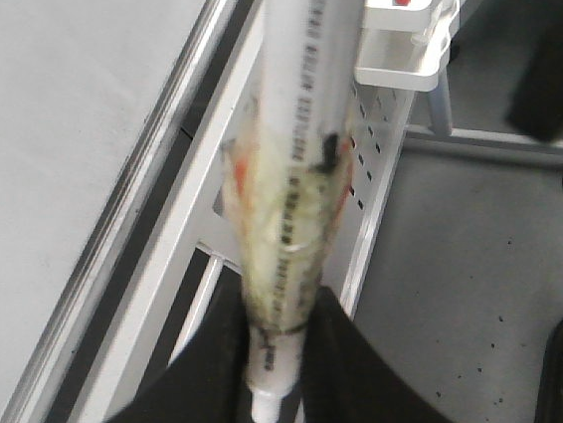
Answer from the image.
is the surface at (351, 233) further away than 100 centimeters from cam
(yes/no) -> no
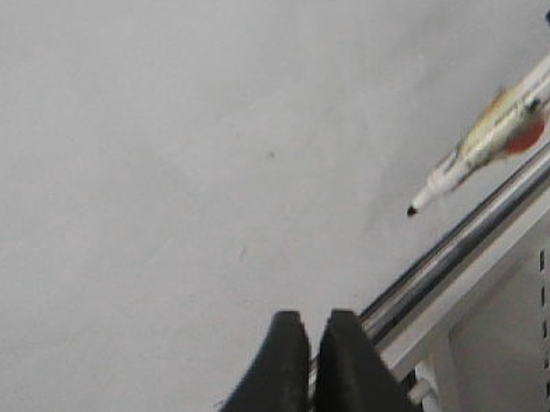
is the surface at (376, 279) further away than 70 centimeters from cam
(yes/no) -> no
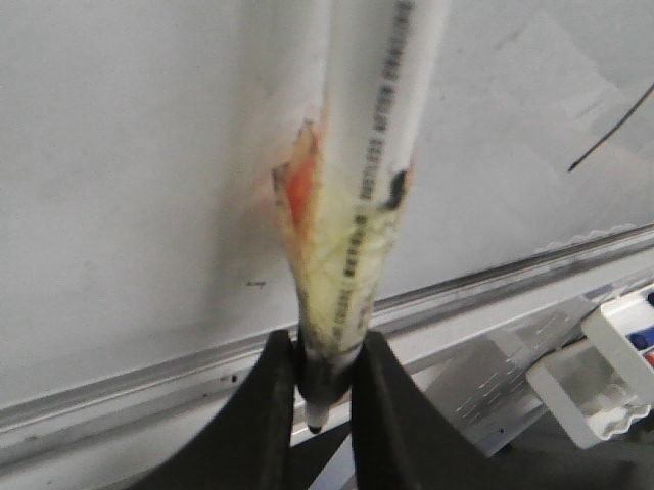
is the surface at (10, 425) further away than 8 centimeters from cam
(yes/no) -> yes
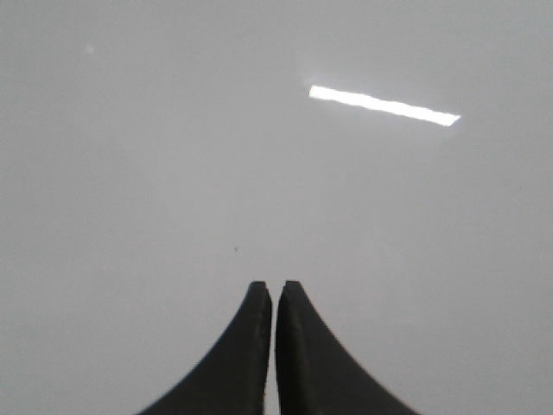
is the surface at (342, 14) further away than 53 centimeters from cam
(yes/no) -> no
